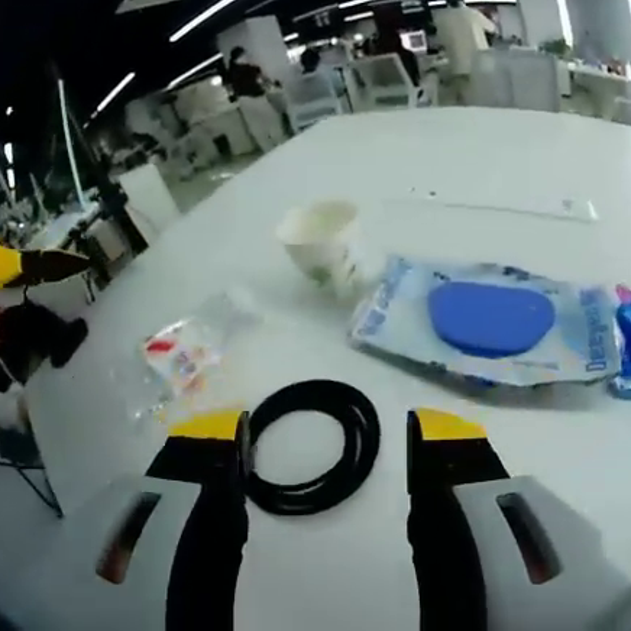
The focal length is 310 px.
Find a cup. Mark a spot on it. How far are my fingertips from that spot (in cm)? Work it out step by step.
Where the fingertips would meet: pixel (345, 399), depth ≈ 12.8 cm
Cup: pixel (324, 251), depth ≈ 24.9 cm
Ahead = object depth − fingertip depth = 24.9 − 12.8 = 12.1 cm
Right of the fingertips ≈ -0.8 cm
Down from the fingertips ≈ -7.4 cm
Straight-line distance = √(ahead² + right² + down²) = √(12.1² + (-0.8)² + (-7.4)²) = 14.2 cm
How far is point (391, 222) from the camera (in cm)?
37.7
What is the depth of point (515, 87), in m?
1.004
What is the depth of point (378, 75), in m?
2.114
